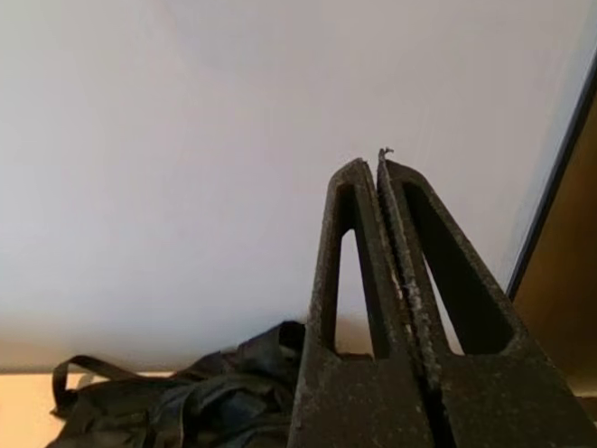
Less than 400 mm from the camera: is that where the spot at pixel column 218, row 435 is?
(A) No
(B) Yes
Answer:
(A) No
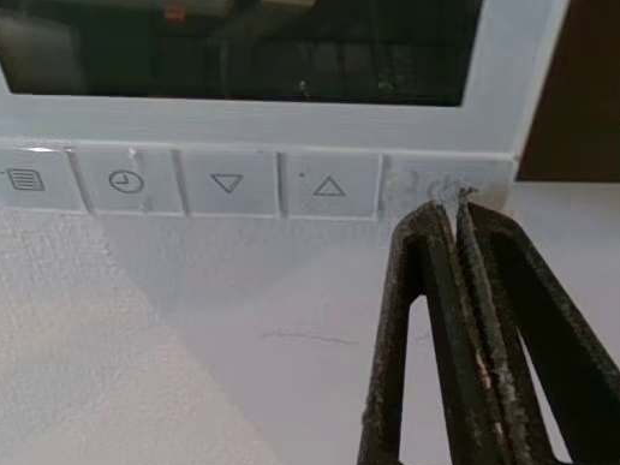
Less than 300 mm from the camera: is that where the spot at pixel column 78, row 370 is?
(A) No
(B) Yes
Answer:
(B) Yes
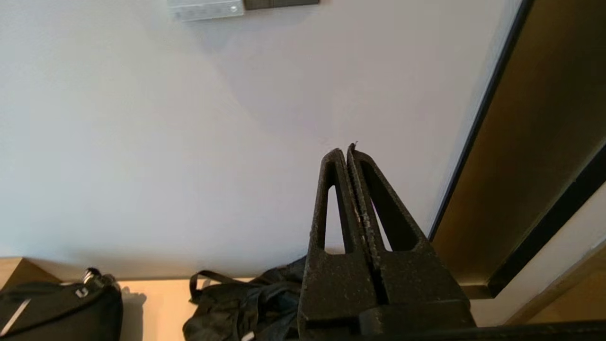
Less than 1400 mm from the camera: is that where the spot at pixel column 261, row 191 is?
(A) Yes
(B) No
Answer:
(A) Yes
